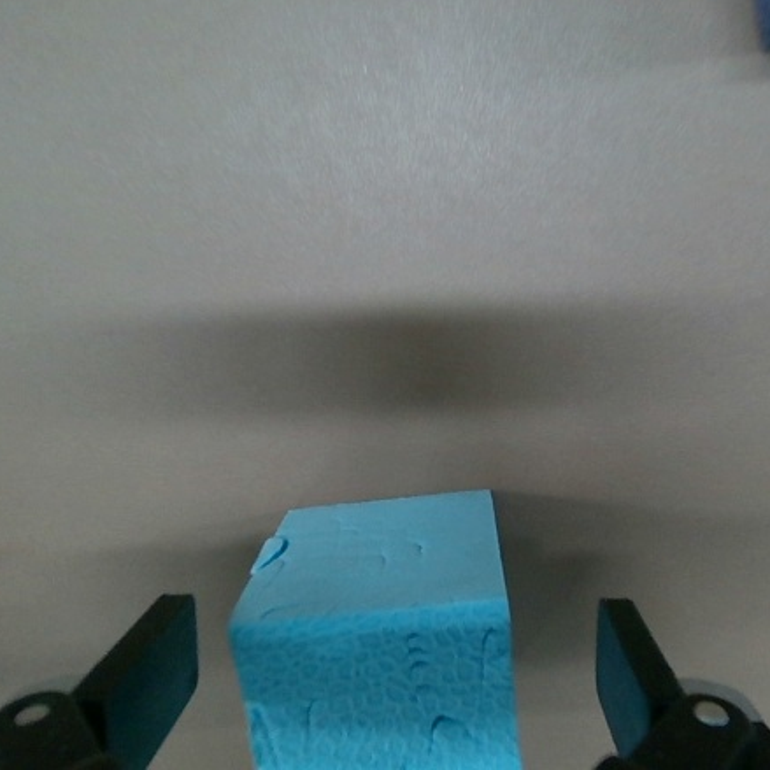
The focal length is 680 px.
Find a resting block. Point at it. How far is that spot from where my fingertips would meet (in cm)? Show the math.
Where the fingertips would meet: at (399, 613), depth ≈ 16.4 cm
Resting block: at (372, 620), depth ≈ 13.8 cm
Forward = object depth − fingertip depth = 13.8 − 16.4 = -2.6 cm
Right of the fingertips ≈ -0.4 cm
Down from the fingertips ≈ -0.8 cm
Straight-line distance = √(forward² + right² + down²) = √((-2.6)² + (-0.4)² + (-0.8)²) = 2.7 cm
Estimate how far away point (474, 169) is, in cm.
18.0
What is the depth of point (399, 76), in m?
0.176
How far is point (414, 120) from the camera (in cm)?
17.8
